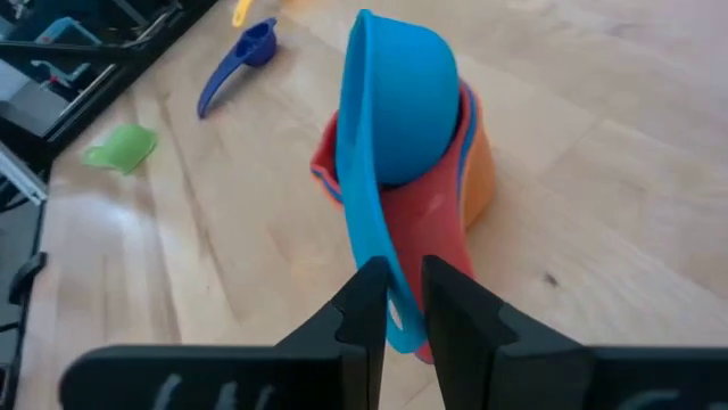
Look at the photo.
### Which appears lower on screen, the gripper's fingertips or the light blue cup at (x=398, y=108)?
The gripper's fingertips

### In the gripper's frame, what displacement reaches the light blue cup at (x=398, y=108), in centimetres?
right: 0.1 / up: 4.2 / forward: 3.8

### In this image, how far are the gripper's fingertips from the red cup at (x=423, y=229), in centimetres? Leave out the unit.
3.4

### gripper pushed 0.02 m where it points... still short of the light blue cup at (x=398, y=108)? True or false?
True

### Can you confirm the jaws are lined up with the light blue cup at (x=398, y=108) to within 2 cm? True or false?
False

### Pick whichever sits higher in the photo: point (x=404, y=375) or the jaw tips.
The jaw tips

